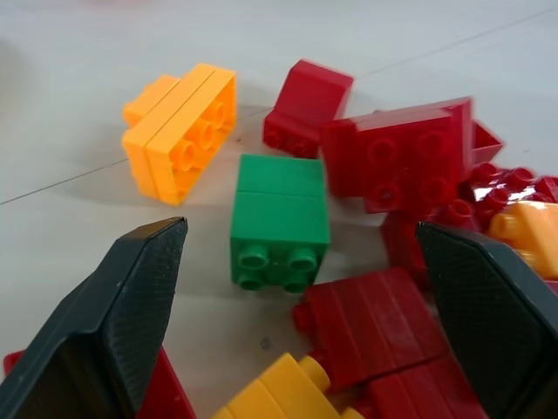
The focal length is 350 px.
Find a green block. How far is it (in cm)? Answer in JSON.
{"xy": [280, 230], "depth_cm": 11.0}
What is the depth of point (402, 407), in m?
0.090
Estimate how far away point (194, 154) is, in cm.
14.5
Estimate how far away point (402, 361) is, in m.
0.098
